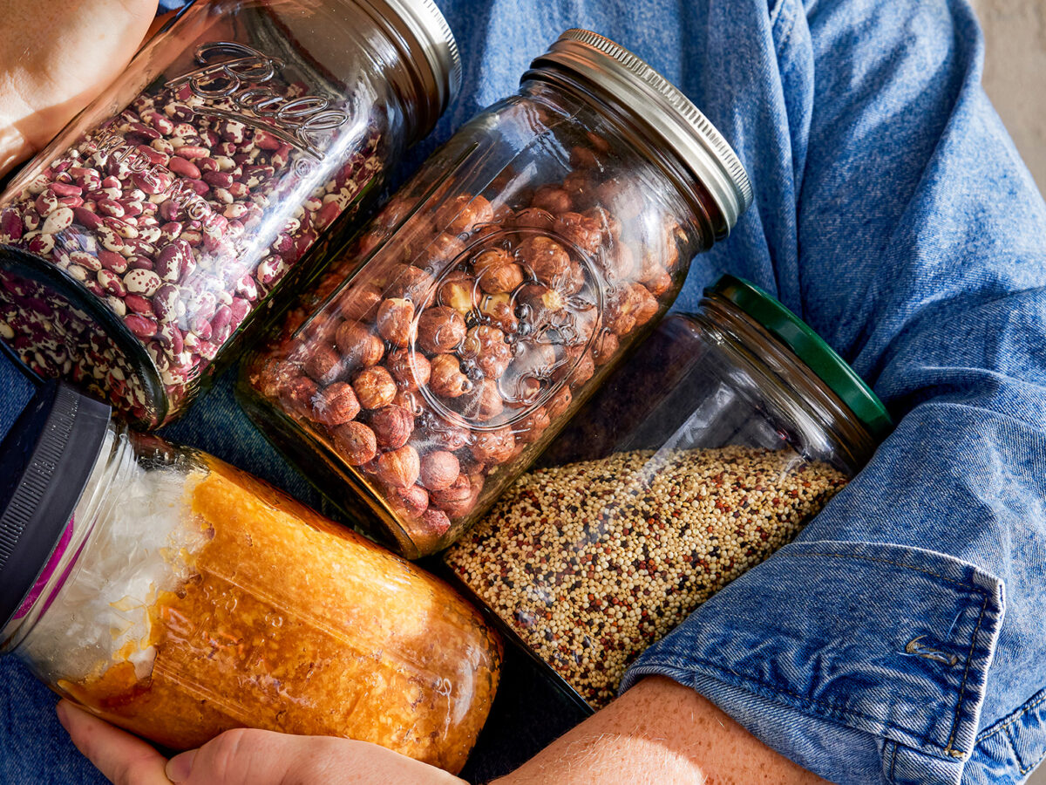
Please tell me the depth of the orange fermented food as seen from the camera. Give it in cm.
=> About 31.9 cm
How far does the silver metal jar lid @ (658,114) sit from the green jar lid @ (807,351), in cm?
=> About 10.3 cm
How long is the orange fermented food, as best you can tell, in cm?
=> About 11.7 cm
